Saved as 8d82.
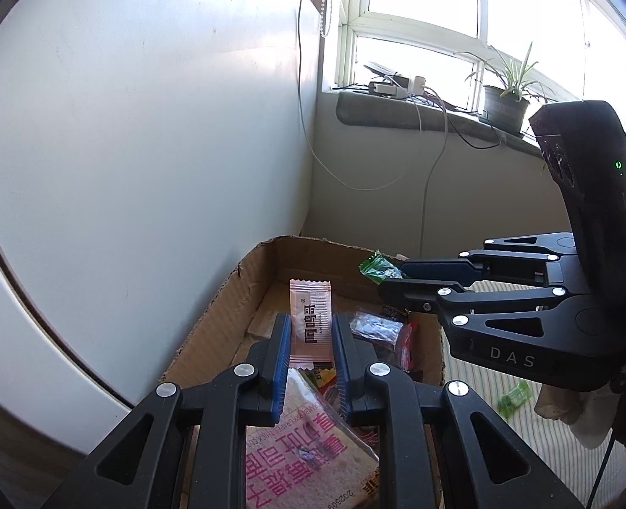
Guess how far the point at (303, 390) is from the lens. around 14.3 cm
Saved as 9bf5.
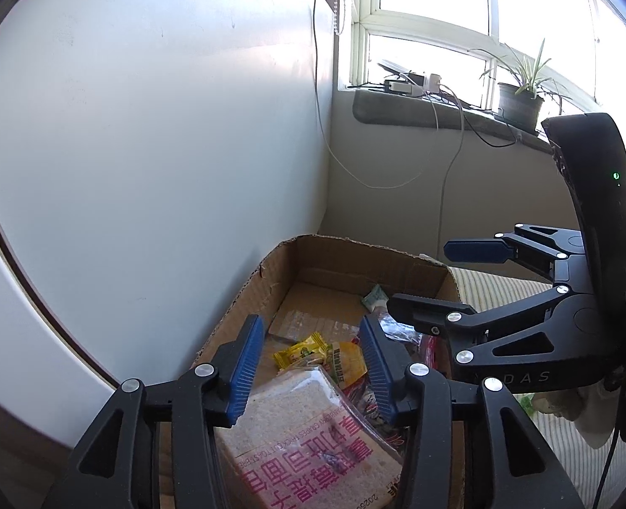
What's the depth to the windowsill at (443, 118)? around 46.9 cm
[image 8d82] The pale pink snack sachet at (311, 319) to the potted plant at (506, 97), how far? around 70.9 cm
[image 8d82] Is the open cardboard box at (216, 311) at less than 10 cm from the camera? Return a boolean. false
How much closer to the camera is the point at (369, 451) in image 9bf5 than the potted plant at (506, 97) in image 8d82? 30.9 cm
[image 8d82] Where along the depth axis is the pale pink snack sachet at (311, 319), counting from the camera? around 12.1 cm
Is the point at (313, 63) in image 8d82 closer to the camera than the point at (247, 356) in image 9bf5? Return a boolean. false
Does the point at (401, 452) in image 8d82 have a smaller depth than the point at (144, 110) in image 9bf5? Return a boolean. true
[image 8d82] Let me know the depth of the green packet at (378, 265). around 17.0 cm
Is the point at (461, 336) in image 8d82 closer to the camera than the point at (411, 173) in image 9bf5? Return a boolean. true
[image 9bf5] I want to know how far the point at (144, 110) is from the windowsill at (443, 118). around 58.5 cm
